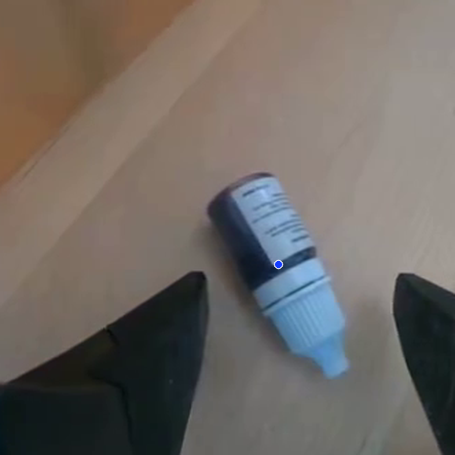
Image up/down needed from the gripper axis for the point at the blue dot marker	up
